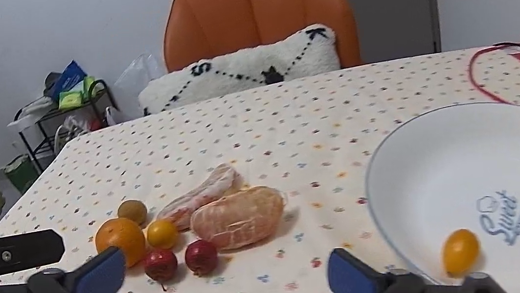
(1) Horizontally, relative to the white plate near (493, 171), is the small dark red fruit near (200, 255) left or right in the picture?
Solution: left
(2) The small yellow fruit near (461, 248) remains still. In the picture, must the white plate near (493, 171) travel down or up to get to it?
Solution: down
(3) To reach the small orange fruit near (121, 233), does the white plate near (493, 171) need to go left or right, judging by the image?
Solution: left
